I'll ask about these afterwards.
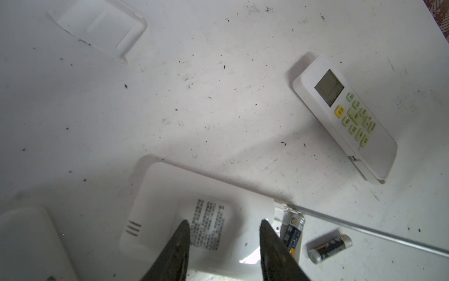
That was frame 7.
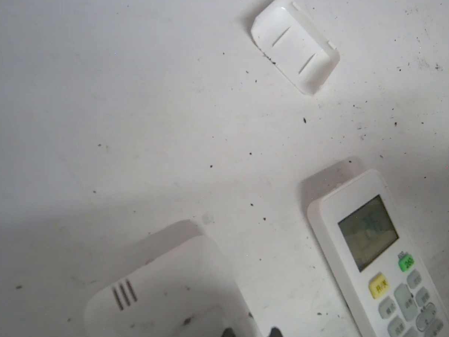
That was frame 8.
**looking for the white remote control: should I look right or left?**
left

